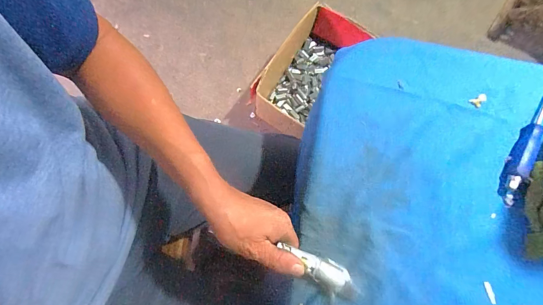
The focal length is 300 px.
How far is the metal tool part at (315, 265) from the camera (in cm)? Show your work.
Edge pixels: (277, 247), (352, 281)
Actual size ≈ 8.9 cm
Size in pixels = sqrt((352 - 277)^2 + (281 - 247)^2) = 82 px
Depth = focal length * actual size / size in pixels = 300 * 8.9 / 82 = 32.6 cm
